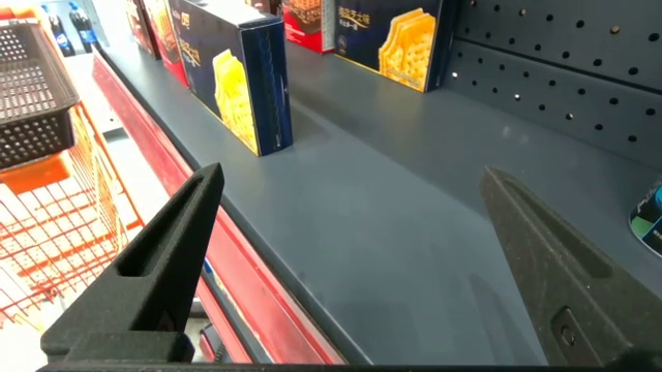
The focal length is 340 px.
1. For this image, is the camera closer to pixel <185, 236> or not, when compared with pixel <121, 317>?
a. Yes
b. No
b
2. Depth estimate for pixel <564, 338>, please.
a. 15 centimetres
b. 4 centimetres
c. 8 centimetres
d. 2 centimetres
c
3. Let me know the depth of pixel <113, 311>.
a. 3 centimetres
b. 7 centimetres
b
4. What is the depth value of pixel <570, 303>?
a. 2 centimetres
b. 4 centimetres
c. 8 centimetres
c
5. Camera-to-pixel <544, 324> range?
a. 2 centimetres
b. 5 centimetres
c. 9 centimetres
c
6. Need depth of pixel <187, 208> from the camera.
a. 5 centimetres
b. 10 centimetres
c. 19 centimetres
b
